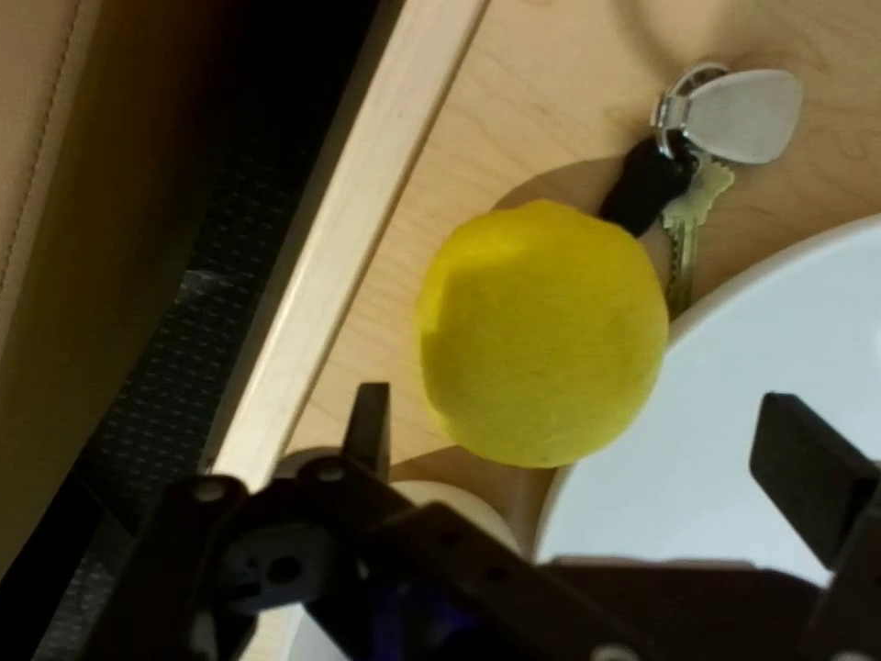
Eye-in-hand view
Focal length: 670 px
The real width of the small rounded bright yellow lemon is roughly 2.7 inches.
